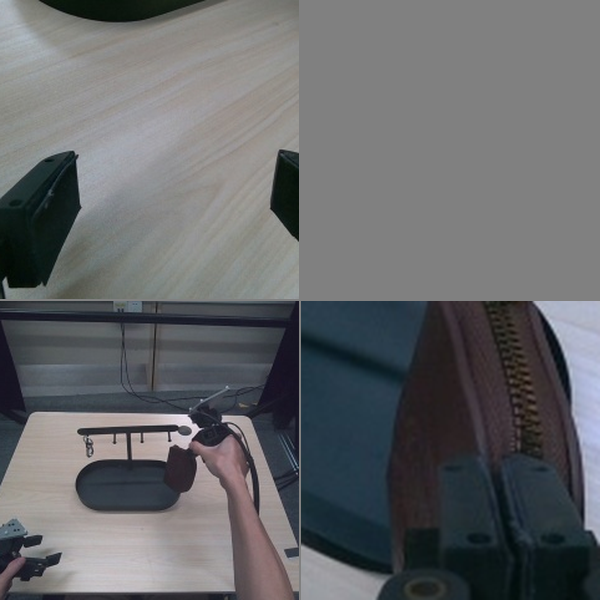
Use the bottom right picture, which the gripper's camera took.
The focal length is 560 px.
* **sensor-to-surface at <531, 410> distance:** 14 centimeters
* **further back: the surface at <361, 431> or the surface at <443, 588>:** the surface at <361, 431>
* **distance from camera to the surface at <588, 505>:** 26 centimeters
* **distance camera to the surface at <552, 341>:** 27 centimeters
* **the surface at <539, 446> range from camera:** 14 centimeters
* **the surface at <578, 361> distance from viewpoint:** 27 centimeters
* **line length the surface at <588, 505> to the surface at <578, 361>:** 7 centimeters
